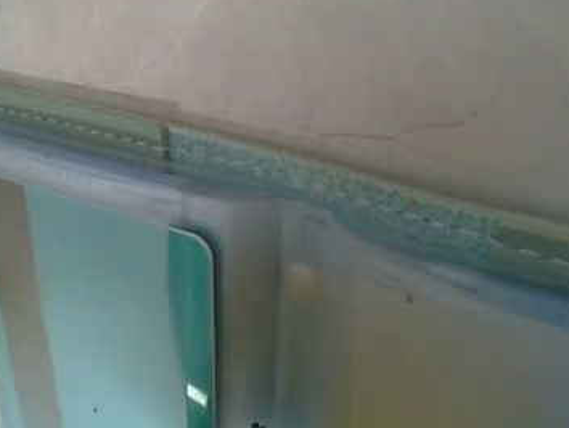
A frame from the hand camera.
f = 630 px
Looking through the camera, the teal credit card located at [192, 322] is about 88 millimetres away.
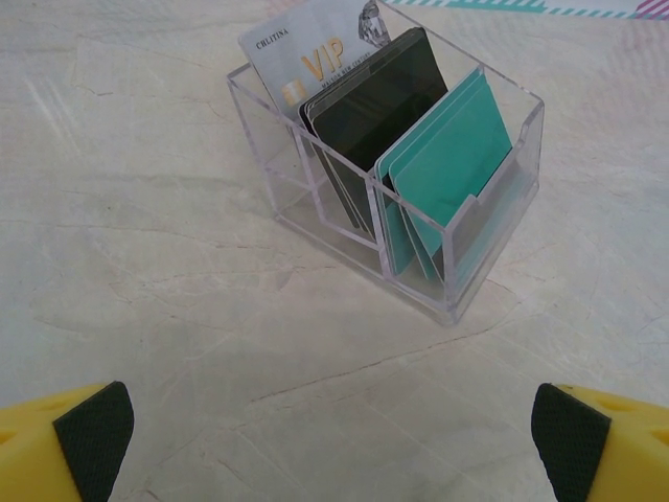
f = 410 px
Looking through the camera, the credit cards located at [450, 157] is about 166 millimetres away.
